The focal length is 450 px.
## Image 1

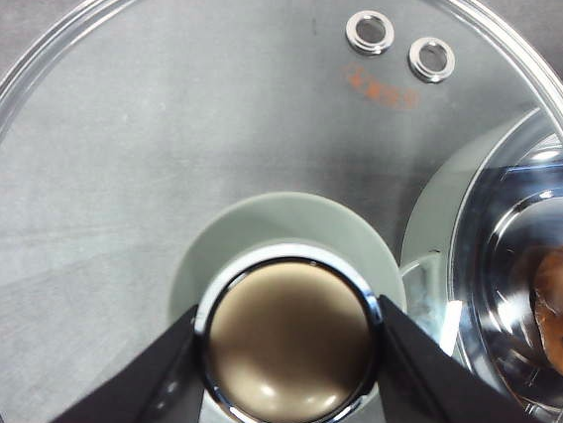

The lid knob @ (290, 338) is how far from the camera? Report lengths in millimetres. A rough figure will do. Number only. 103
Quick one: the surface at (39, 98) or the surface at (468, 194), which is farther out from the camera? surface at (39, 98)
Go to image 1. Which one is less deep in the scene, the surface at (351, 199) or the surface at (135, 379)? surface at (135, 379)
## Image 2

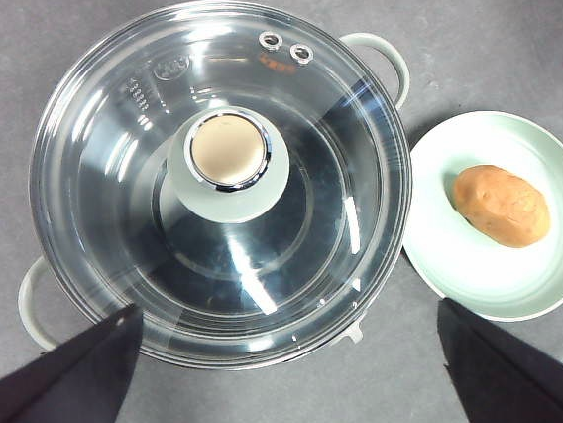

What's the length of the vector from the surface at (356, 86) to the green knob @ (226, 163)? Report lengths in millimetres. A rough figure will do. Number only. 128
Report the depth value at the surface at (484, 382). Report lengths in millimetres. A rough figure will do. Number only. 99
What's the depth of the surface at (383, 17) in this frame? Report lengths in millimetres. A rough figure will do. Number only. 483
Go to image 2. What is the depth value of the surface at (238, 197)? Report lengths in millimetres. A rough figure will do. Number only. 257
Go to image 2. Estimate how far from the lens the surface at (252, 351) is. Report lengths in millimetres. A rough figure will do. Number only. 279
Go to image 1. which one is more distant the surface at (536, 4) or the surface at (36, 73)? surface at (536, 4)
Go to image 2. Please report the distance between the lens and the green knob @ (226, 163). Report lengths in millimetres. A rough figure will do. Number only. 238
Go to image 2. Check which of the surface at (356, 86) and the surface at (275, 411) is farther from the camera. surface at (275, 411)
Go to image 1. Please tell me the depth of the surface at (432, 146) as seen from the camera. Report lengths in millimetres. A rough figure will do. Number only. 397
